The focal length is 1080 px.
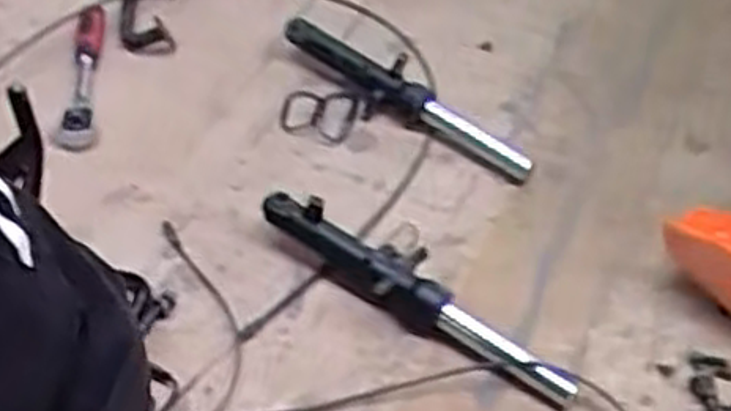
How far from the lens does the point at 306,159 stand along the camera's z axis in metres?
1.08

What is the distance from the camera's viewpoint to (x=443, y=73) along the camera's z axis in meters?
1.16

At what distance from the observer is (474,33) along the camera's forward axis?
1183mm

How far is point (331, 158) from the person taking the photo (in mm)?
1076

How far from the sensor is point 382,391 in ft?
3.02

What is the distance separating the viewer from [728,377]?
2.990 ft

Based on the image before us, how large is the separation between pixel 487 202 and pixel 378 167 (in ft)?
0.37

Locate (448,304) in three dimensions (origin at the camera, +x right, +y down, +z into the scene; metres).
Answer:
(0.072, 0.086, 0.932)

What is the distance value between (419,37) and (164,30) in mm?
277

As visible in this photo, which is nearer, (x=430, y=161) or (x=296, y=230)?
(x=296, y=230)

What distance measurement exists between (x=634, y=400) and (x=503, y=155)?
27.4 cm

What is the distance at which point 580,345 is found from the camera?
95.7 centimetres

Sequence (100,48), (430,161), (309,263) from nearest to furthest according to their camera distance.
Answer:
1. (309,263)
2. (430,161)
3. (100,48)

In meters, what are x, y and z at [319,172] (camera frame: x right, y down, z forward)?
(-0.045, -0.033, 1.073)

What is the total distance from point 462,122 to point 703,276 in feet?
0.94

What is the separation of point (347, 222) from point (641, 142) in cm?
30.6

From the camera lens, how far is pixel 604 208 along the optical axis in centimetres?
100.7

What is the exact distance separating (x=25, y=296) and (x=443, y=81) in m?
0.87

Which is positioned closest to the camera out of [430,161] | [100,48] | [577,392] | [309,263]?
[577,392]

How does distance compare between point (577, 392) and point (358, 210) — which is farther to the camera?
point (358, 210)

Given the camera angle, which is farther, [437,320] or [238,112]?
[238,112]

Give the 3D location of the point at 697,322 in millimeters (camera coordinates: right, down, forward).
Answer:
(297, 105, 944)

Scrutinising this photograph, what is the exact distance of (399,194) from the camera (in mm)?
1034
